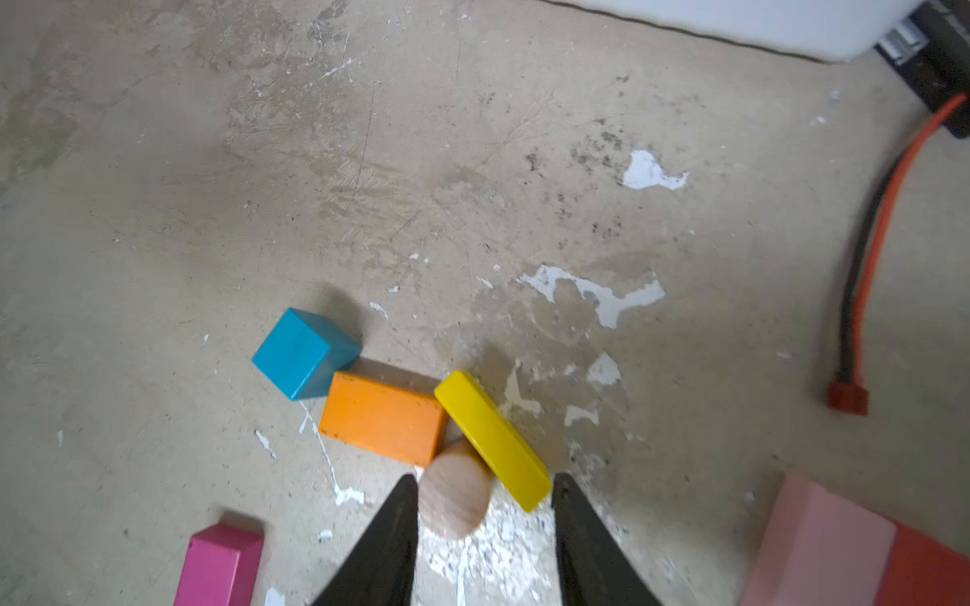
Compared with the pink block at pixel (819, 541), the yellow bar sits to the left in the photo.
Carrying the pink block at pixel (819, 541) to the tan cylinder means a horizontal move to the left in the frame.
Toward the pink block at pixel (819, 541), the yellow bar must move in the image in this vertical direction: down.
